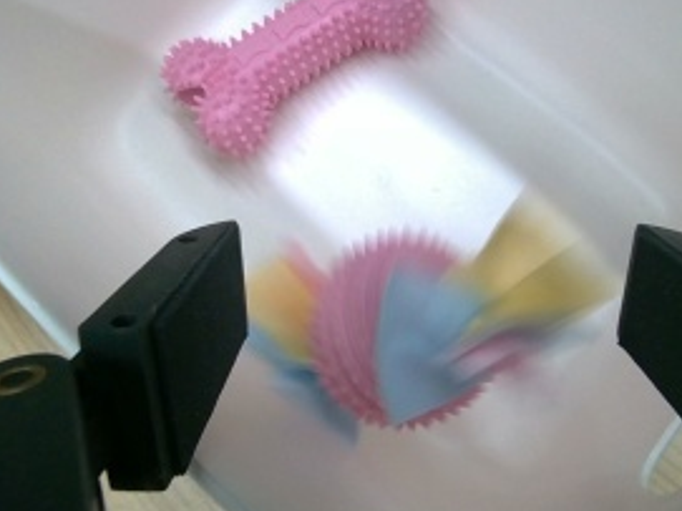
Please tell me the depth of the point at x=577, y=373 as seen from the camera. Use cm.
It's 22.2 cm away.
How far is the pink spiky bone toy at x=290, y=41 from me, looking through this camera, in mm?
Somewhere near 233 mm.
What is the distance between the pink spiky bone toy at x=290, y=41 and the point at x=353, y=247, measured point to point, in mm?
Roughly 92 mm.
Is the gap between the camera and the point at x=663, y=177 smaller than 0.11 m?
no
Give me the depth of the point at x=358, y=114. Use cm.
Around 25.2 cm.
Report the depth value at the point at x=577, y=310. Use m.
Estimated at 0.224 m.
